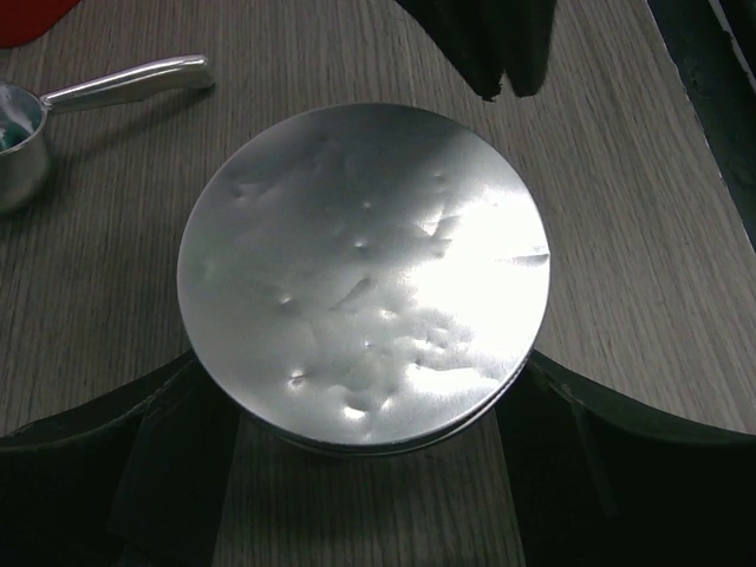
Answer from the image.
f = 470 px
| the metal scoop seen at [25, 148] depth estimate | 15.8 cm. |
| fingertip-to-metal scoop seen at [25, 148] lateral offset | Left 11.8 cm. |
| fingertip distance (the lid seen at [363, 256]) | 5.7 cm. |
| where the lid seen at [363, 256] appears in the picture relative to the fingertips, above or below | Above. |
